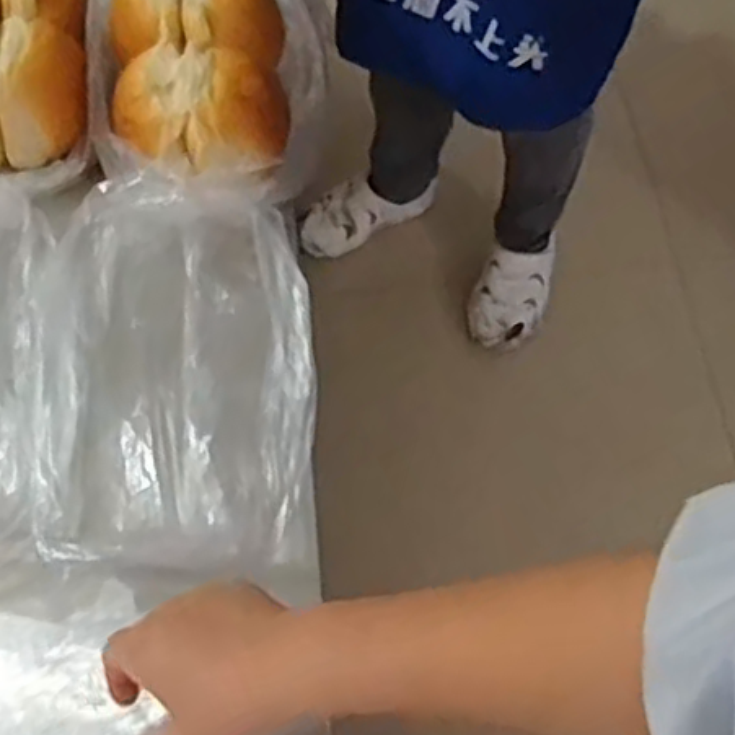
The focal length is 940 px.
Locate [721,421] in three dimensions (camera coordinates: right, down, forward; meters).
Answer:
(0.585, 0.086, 1.630)

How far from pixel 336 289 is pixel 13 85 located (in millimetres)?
967

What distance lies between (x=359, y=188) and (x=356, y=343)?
28.4cm

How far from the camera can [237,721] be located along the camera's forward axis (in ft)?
1.57

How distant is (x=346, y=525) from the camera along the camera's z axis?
1.69 metres

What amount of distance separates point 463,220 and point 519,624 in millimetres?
1359

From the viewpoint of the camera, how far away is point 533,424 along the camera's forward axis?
5.530ft

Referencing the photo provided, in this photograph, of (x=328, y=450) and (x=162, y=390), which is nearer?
(x=162, y=390)

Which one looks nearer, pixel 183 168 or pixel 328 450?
pixel 183 168

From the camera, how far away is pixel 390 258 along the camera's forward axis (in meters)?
1.73

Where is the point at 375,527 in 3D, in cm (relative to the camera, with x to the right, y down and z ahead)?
(1.0, 27.9, 168.8)

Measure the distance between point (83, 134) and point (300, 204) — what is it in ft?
2.91

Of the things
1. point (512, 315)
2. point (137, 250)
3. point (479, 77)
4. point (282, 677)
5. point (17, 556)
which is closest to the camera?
point (282, 677)

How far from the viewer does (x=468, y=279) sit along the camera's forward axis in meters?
1.74

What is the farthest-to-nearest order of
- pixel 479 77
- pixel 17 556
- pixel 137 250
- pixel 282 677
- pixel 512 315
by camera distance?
pixel 512 315, pixel 479 77, pixel 137 250, pixel 17 556, pixel 282 677

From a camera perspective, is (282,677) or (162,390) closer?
(282,677)

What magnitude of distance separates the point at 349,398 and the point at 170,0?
982mm

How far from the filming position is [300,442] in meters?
0.71

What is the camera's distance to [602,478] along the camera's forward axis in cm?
165.7

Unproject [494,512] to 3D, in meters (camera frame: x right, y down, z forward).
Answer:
(0.216, 0.249, 1.675)

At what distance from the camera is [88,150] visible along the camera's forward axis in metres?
0.83

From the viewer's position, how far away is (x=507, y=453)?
168.1cm

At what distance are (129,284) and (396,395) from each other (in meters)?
0.95
